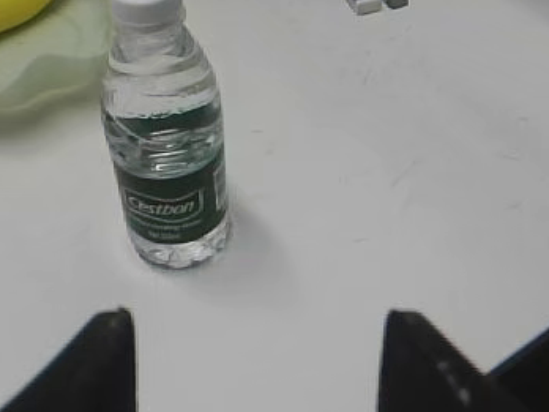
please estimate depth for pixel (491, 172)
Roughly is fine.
48 centimetres
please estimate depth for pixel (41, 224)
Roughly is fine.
46 centimetres
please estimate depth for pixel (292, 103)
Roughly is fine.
52 centimetres
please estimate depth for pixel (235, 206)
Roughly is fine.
46 centimetres
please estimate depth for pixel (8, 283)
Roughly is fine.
43 centimetres
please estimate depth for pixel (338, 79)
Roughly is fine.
54 centimetres
